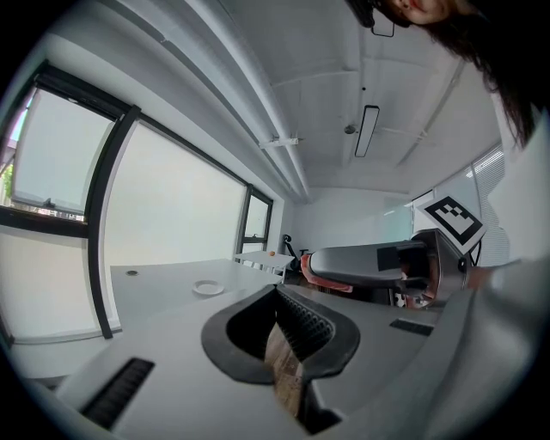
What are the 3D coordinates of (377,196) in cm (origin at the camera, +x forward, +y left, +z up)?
(264.0, -249.3, 57.1)

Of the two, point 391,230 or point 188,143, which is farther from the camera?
point 391,230

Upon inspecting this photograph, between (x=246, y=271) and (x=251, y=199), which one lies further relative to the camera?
(x=251, y=199)

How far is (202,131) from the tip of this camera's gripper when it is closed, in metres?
1.193

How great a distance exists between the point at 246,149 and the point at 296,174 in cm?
98.5

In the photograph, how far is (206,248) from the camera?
54.49 inches

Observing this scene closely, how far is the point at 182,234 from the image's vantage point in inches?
43.37

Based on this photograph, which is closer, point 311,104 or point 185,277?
point 185,277

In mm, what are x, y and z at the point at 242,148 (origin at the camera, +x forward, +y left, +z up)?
(1277, 346, 776)

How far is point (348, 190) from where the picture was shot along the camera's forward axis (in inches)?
114.54

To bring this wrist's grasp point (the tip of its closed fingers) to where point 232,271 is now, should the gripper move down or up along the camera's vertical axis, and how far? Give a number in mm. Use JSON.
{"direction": "down", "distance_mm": 339}

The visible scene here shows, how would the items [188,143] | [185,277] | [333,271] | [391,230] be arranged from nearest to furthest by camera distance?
[333,271], [185,277], [188,143], [391,230]

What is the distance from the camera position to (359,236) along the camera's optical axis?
2732 millimetres

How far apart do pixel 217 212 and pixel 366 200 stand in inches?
125.37

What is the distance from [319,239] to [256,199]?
6.040 ft

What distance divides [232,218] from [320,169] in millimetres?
2601

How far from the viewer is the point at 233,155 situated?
1.176 m

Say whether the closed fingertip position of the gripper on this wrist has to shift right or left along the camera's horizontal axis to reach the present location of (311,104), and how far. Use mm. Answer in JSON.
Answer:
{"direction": "right", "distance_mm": 523}

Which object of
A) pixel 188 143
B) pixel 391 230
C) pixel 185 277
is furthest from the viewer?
pixel 391 230

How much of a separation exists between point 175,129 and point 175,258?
3.763 ft

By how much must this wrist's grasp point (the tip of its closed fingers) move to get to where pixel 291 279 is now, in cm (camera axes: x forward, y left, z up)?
(271.1, -38.2, -133.1)

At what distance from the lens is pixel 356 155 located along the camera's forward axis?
2185 mm

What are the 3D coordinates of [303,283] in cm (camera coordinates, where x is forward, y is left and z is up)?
(269.0, -64.5, -141.7)

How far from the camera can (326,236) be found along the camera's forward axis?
3006 mm

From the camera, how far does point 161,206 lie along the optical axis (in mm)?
893

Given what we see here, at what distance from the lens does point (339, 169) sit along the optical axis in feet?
9.745

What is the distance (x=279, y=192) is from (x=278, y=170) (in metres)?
0.512
